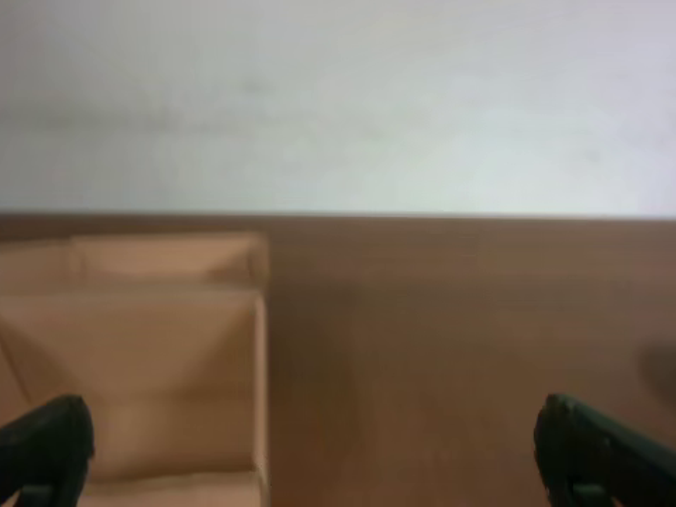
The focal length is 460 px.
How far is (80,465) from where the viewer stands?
8.9 cm

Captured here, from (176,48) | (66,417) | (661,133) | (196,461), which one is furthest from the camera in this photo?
(661,133)

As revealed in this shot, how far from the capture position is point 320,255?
556 millimetres

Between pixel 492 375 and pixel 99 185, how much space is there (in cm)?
52.9

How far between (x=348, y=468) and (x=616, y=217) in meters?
0.575

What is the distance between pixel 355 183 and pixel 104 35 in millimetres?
344

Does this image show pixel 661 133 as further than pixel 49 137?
Yes

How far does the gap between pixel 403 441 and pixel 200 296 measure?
0.188 meters

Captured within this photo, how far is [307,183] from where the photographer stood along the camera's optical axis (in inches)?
24.30

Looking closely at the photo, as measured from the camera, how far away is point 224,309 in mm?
322

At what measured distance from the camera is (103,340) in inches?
12.76

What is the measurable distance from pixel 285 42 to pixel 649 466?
53.6 centimetres

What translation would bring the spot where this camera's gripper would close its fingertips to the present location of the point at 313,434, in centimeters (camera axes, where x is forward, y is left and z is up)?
(25.4, 1.4, -10.5)

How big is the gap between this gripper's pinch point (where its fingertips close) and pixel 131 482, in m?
0.278

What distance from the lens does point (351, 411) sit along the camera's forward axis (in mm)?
369

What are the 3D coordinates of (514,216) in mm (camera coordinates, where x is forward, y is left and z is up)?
(669, -254, 54)

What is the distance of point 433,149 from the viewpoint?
1.985ft

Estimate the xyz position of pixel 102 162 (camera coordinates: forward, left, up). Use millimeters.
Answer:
(576, 305, 117)

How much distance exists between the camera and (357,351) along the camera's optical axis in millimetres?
425

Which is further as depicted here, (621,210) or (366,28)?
(621,210)

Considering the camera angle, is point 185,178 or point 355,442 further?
point 185,178

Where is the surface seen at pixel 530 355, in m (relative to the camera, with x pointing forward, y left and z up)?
(0.435, -0.180, -0.096)

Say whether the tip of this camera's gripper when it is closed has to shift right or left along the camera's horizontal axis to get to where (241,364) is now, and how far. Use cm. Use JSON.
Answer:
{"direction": "left", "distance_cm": 7.0}

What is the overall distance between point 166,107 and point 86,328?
0.326 metres

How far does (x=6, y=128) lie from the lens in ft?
1.779

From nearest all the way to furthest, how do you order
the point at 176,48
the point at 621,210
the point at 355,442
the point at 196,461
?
the point at 196,461 < the point at 355,442 < the point at 176,48 < the point at 621,210

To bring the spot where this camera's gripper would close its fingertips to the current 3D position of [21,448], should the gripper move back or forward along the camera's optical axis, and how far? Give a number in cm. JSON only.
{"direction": "back", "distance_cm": 2.4}
